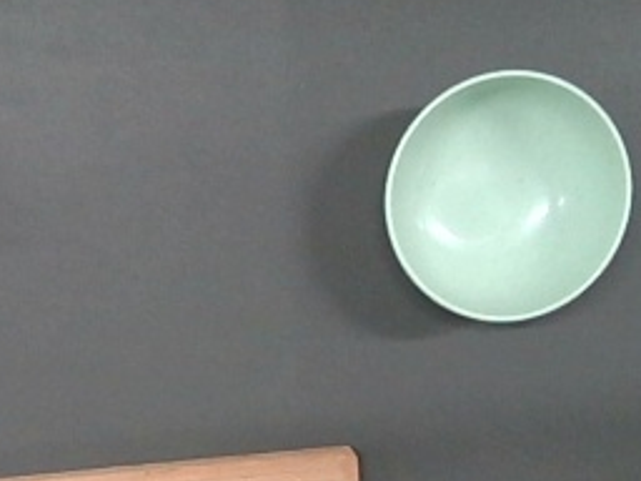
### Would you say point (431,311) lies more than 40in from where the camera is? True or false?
False.

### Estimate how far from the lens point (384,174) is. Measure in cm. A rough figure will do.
60cm.

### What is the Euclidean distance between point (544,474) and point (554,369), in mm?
67mm.

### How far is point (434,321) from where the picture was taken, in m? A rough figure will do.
0.61m.

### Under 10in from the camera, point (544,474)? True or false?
False.

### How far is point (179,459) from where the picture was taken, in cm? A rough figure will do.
59cm.

